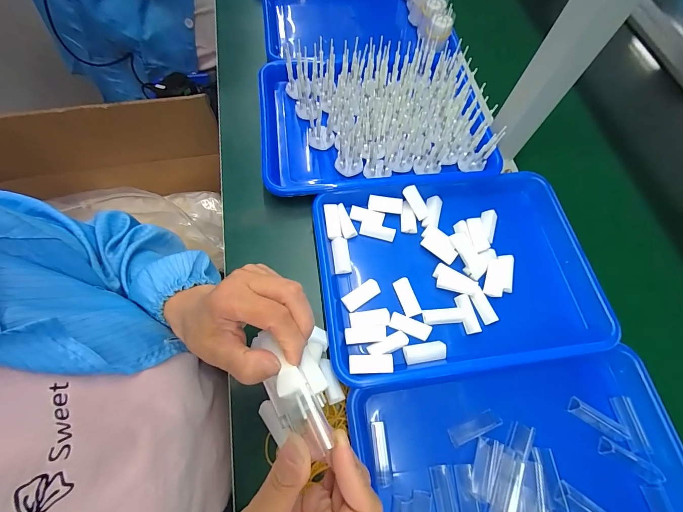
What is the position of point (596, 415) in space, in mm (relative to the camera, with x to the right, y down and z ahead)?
(281, 175, 350)

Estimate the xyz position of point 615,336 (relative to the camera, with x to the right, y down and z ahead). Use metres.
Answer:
(0.307, 0.091, 0.356)

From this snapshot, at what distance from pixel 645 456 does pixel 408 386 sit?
252mm

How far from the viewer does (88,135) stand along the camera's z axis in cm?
61.2

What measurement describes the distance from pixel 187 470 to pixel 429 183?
40.8 centimetres

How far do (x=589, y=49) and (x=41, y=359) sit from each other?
1.785 ft

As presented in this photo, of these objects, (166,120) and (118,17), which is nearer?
(166,120)

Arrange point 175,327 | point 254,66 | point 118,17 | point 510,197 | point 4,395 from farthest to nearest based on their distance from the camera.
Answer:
point 118,17 > point 254,66 > point 510,197 > point 175,327 > point 4,395

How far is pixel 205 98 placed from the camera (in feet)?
1.893

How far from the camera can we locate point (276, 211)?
1.431 ft

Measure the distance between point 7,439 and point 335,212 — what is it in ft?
1.102

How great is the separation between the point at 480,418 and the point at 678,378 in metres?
0.453

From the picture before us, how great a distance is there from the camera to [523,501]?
30.4 cm

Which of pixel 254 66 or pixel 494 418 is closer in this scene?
pixel 494 418

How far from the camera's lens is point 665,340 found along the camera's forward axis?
1.773 feet

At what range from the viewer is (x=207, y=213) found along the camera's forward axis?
70.3 cm

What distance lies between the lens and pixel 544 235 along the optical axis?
1.452ft

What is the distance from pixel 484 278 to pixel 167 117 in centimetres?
62.3

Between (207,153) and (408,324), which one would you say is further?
(207,153)

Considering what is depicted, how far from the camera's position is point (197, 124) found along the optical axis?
0.633m

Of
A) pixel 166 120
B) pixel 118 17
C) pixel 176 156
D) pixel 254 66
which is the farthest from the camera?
pixel 118 17

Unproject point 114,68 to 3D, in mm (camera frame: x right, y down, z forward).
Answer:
(-661, -546, 924)

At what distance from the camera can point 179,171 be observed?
744mm
